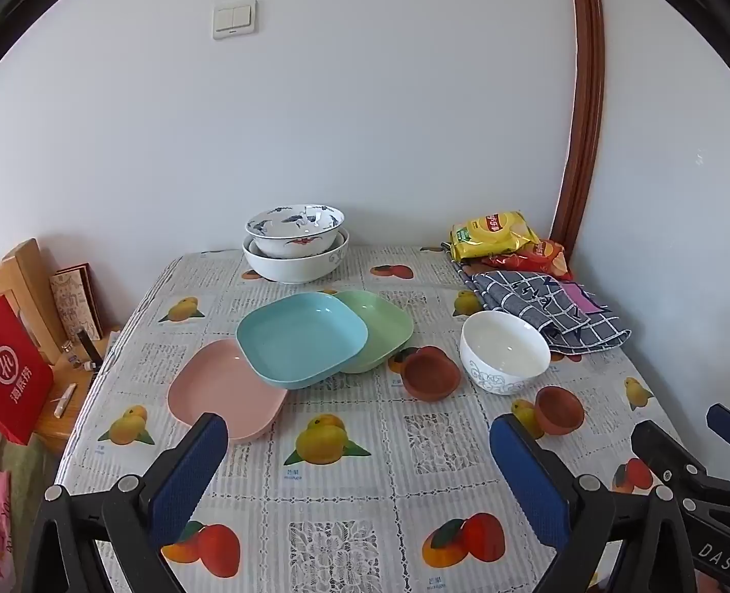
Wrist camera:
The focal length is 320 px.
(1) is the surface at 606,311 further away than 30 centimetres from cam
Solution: yes
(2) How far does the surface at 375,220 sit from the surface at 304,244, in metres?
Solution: 0.237 metres
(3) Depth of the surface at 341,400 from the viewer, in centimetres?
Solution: 35.0 centimetres
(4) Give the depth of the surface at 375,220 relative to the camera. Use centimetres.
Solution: 68.6 centimetres
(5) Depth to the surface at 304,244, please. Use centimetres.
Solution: 50.0 centimetres
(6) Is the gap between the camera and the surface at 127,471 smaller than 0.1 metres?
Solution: no
